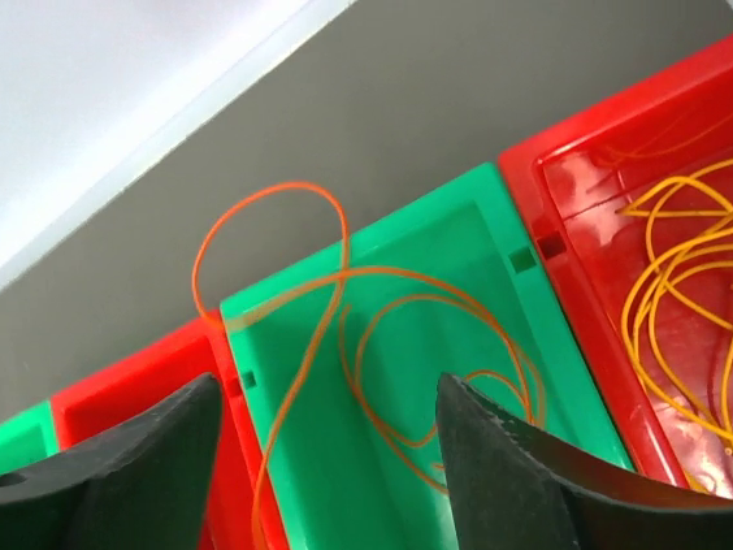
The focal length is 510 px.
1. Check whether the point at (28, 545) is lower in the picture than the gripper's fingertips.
Yes.
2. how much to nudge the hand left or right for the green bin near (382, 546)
Right by 2.2 cm.
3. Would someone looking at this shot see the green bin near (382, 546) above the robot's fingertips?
No.
